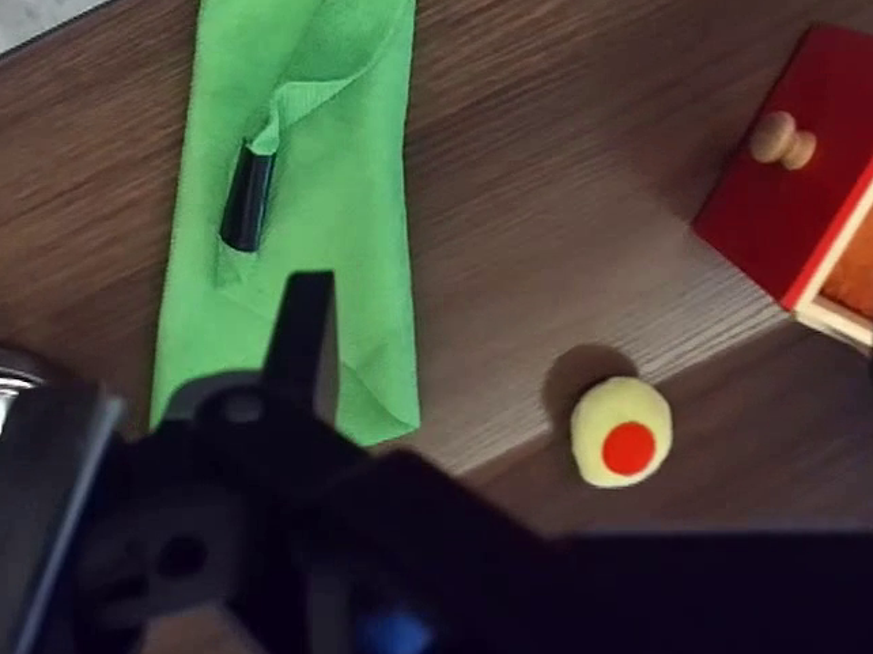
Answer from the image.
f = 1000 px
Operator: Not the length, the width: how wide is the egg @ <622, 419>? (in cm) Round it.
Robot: 5 cm.
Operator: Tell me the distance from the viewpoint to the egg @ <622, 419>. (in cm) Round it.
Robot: 49 cm.
